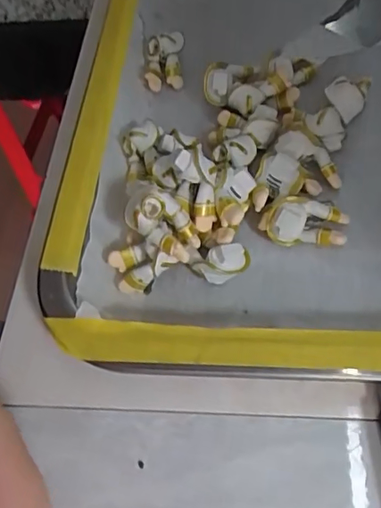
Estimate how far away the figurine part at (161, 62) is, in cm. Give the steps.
Edge pixels: (160, 34), (158, 92)
Physical span ~ 2.9 cm
Span in pixels = sqrt((160 - 158)**2 + (92 - 34)**2) = 58 px
Focal length ~ 500 px
Distance = focal length * physical span / span in pixels = 500 * 2.9 / 58 = 25.0 cm
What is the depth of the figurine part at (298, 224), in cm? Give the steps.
Edge pixels: (259, 221), (349, 221)
Physical span ~ 3.6 cm
Span in pixels = 349 - 259 = 90 px
Distance = focal length * physical span / span in pixels = 500 * 3.6 / 90 = 20.0 cm
